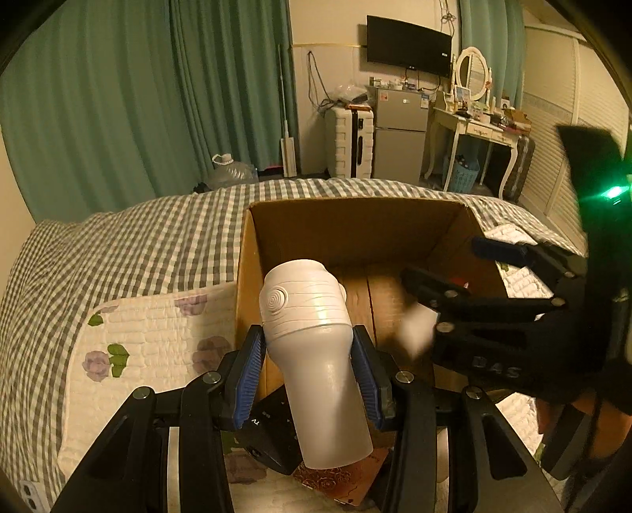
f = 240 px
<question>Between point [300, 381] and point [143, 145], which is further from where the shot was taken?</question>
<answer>Point [143, 145]</answer>
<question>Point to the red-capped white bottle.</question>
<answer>Not in this picture</answer>
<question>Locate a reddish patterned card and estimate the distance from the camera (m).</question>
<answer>[340, 478], 0.160 meters</answer>
